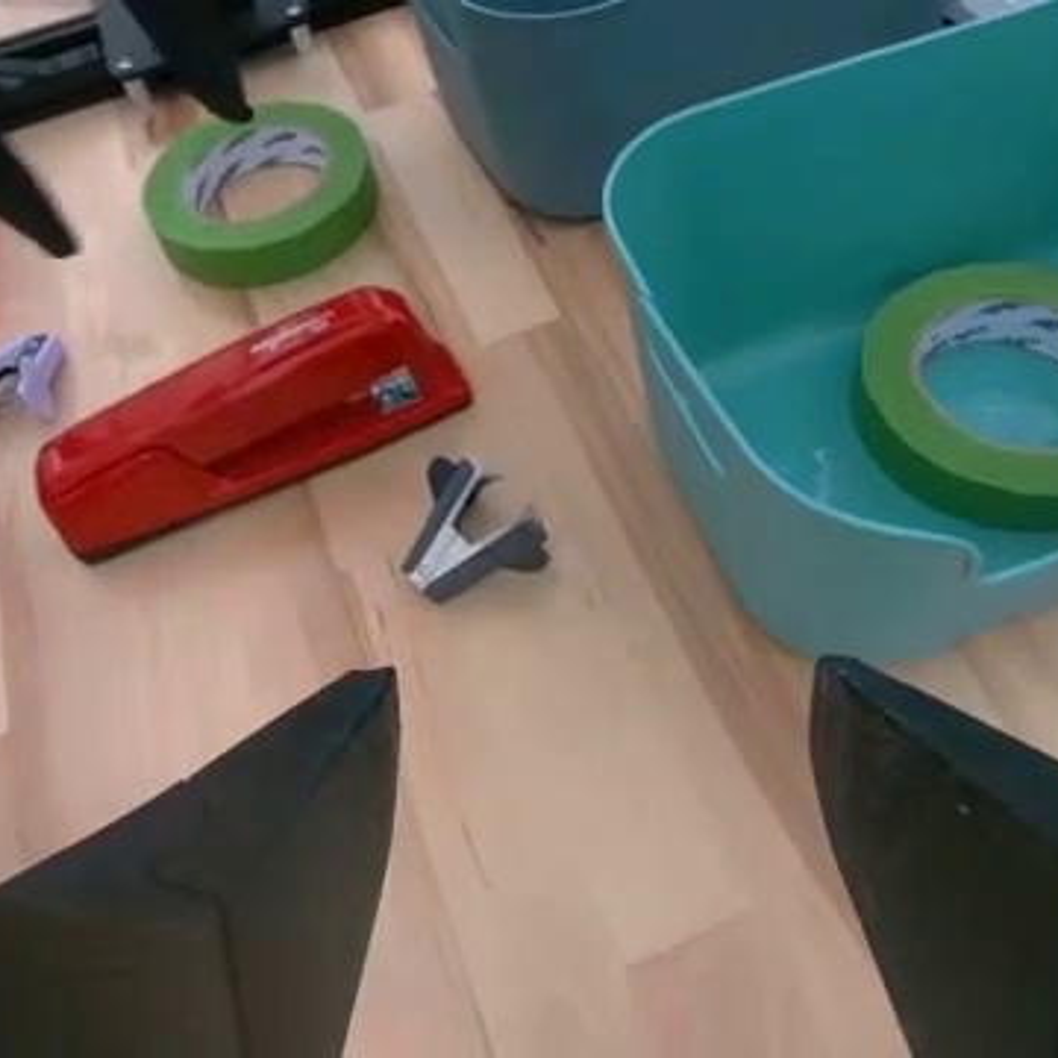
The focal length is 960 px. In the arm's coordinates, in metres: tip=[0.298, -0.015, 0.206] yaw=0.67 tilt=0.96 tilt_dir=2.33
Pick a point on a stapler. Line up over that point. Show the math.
Stapler: pixel (339, 377)
Going straight down, the gripper lands at: (648, 994)
Offset right in the picture ≈ -0.108 m
Offset up in the picture ≈ 0.222 m
Picture right, in the arm's axes = (cos(yaw), sin(yaw)) = (cos(0.67), sin(0.67)) = (0.784, 0.621)
Picture up, in the arm's axes = (-sin(yaw), cos(yaw)) = (-0.621, 0.784)
Move = offset right * picture right + offset up * picture up = -0.108 * (0.784, 0.621) + 0.222 * (-0.621, 0.784) = (-0.223, 0.107) m
Target = tip + move = (0.298, -0.015) + (-0.223, 0.107) = (0.075, 0.092) m
Length of the move = sqrt((-0.223)^2 + 0.107^2) = 0.247 m
Lined up before the move (within 0.02 m)? 0.247 >= 0.02, so no
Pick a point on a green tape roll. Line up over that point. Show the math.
Green tape roll: pixel (1006, 486)
Going straight down, the gripper lands at: (648, 994)
Offset right in the picture ≈ 0.142 m
Offset up in the picture ≈ 0.161 m
Picture right, in the arm's axes = (cos(yaw), sin(yaw)) = (cos(0.67), sin(0.67)) = (0.784, 0.621)
Picture up, in the arm's axes = (-sin(yaw), cos(yaw)) = (-0.621, 0.784)
Move = offset right * picture right + offset up * picture up = 0.142 * (0.784, 0.621) + 0.161 * (-0.621, 0.784) = (0.011, 0.214) m
Target = tip + move = (0.298, -0.015) + (0.011, 0.214) = (0.309, 0.199) m
Length of the move = sqrt(0.011^2 + 0.214^2) = 0.214 m
Lined up before the move (within 0.02 m)? 0.214 >= 0.02, so no
